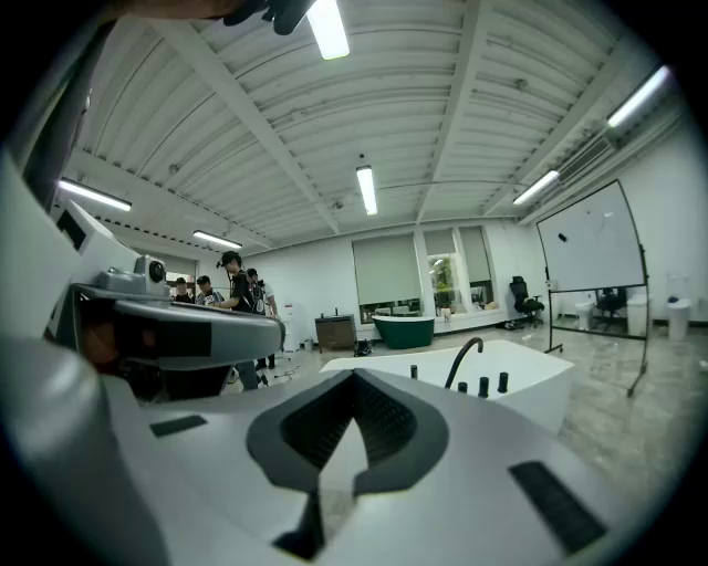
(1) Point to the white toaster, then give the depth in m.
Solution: I don't see the white toaster anywhere in the frame.
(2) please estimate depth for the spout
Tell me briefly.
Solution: Close to 0.52m.
